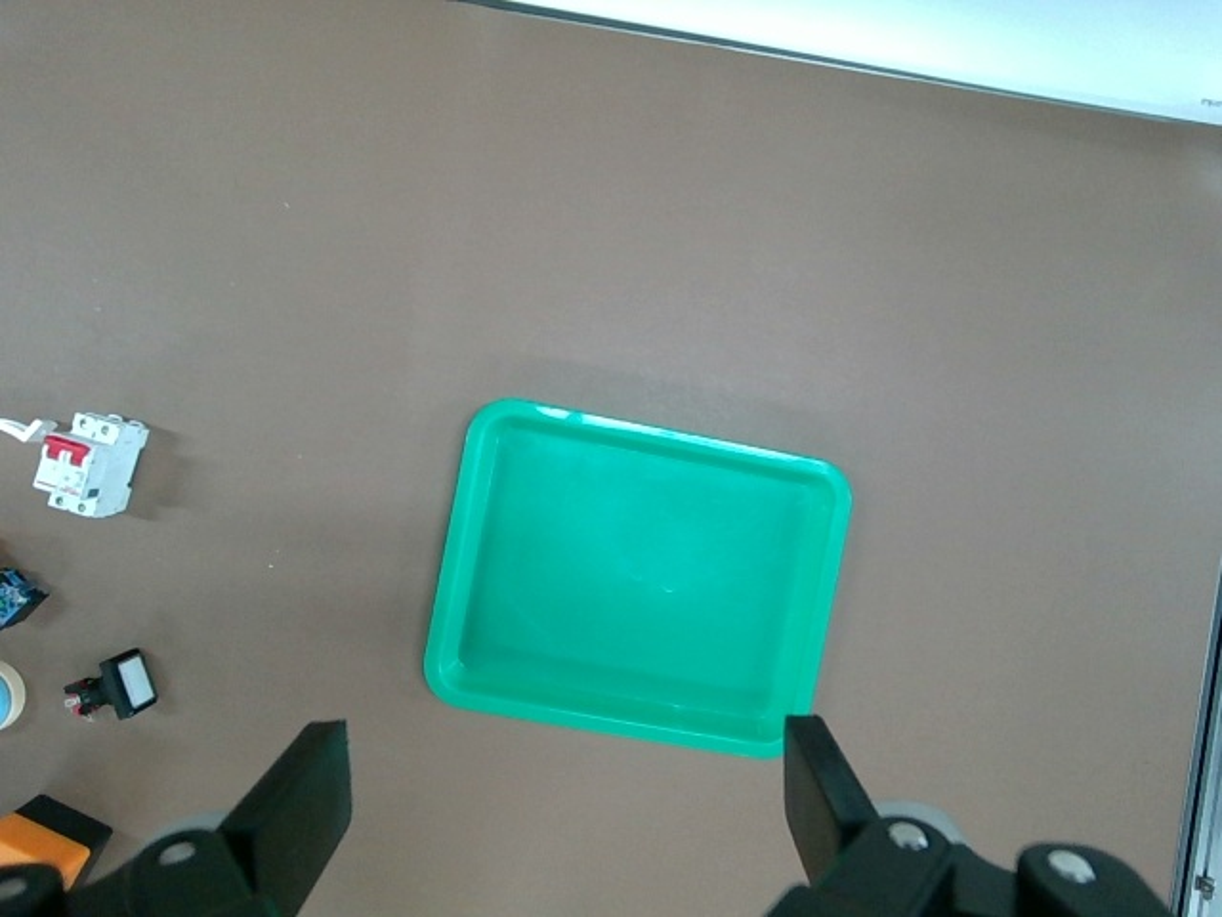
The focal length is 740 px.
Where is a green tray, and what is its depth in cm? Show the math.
Pixel: (638, 581)
Edge pixels: (445, 544), (827, 619)
Span in pixels = sqrt((827 - 445)^2 + (619 - 544)^2) = 389 px
Physical span: about 33.2 cm
Depth = focal length * physical span / span in pixels = 740 * 33.2 / 389 = 63.2 cm
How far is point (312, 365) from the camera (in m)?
0.631
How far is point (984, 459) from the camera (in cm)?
66.6
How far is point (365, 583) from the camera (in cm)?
63.9
